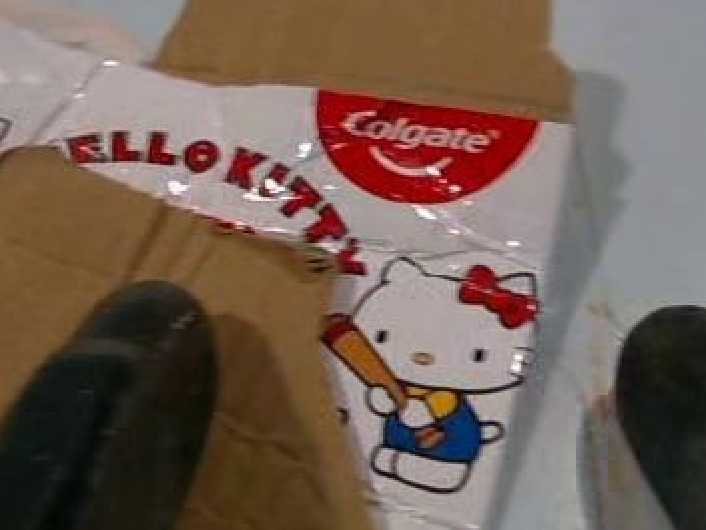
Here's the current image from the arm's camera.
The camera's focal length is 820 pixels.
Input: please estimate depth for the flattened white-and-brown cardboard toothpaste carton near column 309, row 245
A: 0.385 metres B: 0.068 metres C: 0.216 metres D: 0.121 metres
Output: D: 0.121 metres
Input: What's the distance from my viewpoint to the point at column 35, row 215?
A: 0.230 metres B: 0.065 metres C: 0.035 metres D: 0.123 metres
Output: D: 0.123 metres
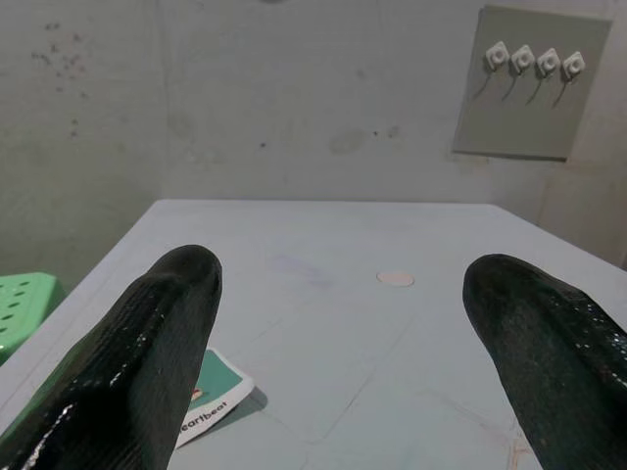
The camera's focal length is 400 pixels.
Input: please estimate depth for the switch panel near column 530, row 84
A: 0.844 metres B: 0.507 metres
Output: A: 0.844 metres
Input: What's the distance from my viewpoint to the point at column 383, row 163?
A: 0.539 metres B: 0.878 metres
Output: B: 0.878 metres
